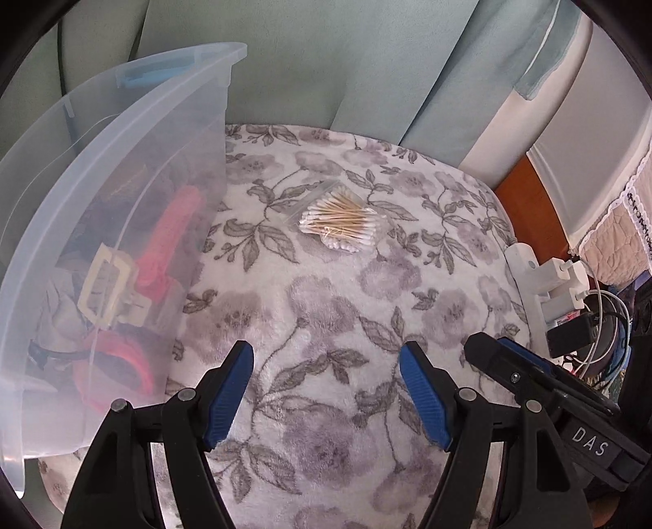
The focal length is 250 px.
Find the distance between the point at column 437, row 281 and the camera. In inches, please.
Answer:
about 9.6 inches
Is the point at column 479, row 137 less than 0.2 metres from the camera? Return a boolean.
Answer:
false
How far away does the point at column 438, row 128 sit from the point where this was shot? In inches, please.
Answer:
about 11.7 inches
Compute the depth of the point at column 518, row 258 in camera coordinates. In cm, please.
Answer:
about 26.8 centimetres
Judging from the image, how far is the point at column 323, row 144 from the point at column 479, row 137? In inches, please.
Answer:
about 10.7 inches
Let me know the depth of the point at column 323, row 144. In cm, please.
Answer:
about 31.8 centimetres
